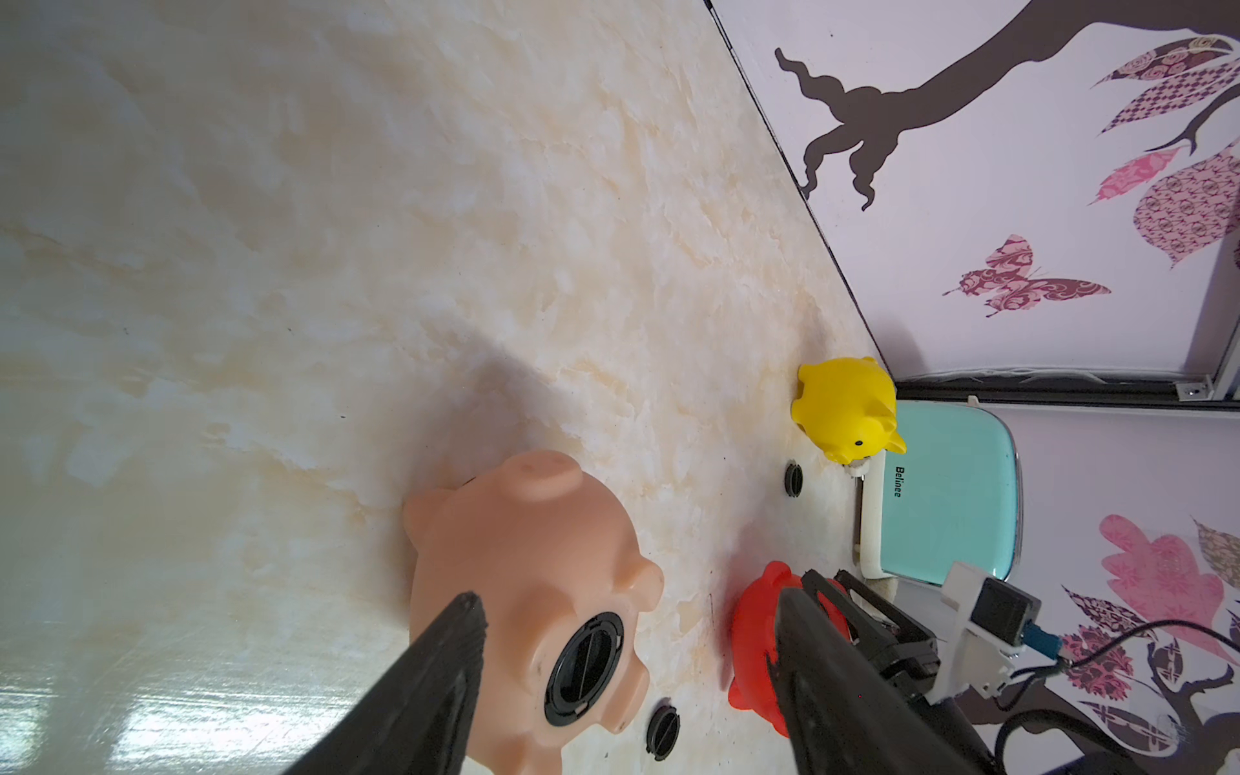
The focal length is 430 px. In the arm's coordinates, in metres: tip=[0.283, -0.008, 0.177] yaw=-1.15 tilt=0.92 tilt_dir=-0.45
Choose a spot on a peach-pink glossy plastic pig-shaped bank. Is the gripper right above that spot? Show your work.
Peach-pink glossy plastic pig-shaped bank: at (531, 539)
Going straight down, the gripper lands at: (385, 501)
Error right in the picture ≈ 0.026 m
Error up in the picture ≈ -0.005 m
Picture right, in the arm's axes = (cos(yaw), sin(yaw)) = (cos(-1.15), sin(-1.15)) = (0.408, -0.913)
Picture up, in the arm's axes = (-sin(yaw), cos(yaw)) = (0.913, 0.408)
Move = error right × picture right + error up × picture up = 0.026 × (0.408, -0.913) + (-0.005) × (0.913, 0.408) = (0.006, -0.026) m
New position = tip + move = (0.283, -0.008) + (0.006, -0.026) = (0.289, -0.034) m
Distance to move = √(0.006² + (-0.026)²) = 0.027 m
Lined up (within 0.02 m)? 0.027 ≥ 0.02, so no
